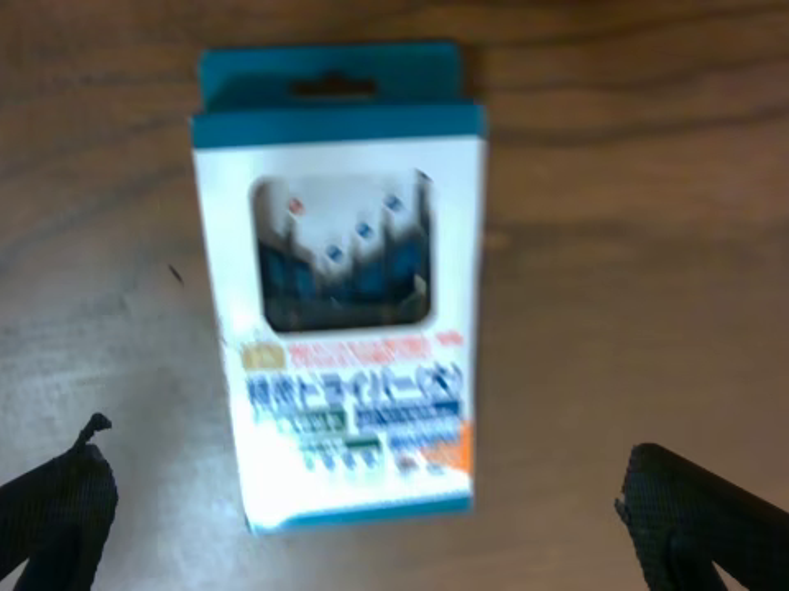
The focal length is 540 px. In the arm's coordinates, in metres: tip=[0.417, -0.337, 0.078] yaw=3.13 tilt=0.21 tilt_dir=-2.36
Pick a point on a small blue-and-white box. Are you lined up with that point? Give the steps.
Small blue-and-white box: pixel (346, 278)
Going straight down, the gripper lands at: (330, 350)
Offset right in the image ≈ 0.005 m
Offset up in the image ≈ 0.022 m
Image right, in the arm's axes = (cos(yaw), sin(yaw)) = (cos(3.13), sin(3.13)) = (-1.000, 0.012)
Image up, in the arm's axes = (-sin(yaw), cos(yaw)) = (-0.012, -1.000)
Move = offset right · image right + offset up · image up = 0.005 · (-1.000, 0.012) + 0.022 · (-0.012, -1.000) = (-0.005, -0.022) m
Goal = tip + move = (0.417, -0.337) + (-0.005, -0.022) = (0.412, -0.359) m
Length of the move = √((-0.005)² + (-0.022)²) = 0.023 m
Lined up (within 0.02 m)? 0.023 ≥ 0.02, so no
